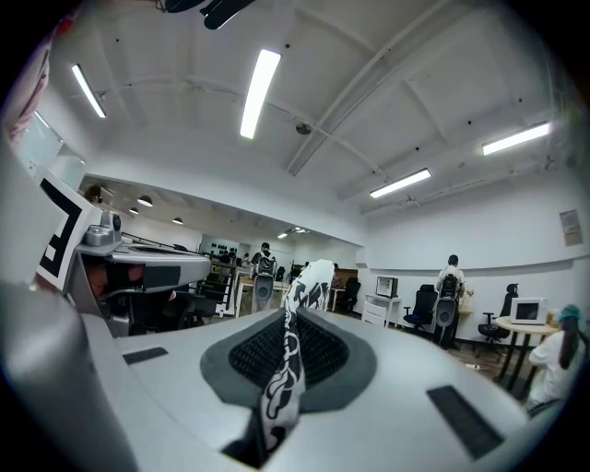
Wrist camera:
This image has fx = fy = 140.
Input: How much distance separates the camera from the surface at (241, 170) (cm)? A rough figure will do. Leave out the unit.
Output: 251
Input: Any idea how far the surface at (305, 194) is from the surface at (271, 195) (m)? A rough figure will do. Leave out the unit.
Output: 0.81
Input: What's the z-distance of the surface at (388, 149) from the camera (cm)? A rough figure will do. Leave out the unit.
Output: 191
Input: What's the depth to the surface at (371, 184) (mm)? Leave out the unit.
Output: 2836
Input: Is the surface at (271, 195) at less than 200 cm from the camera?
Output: no
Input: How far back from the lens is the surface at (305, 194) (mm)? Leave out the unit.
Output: 3085
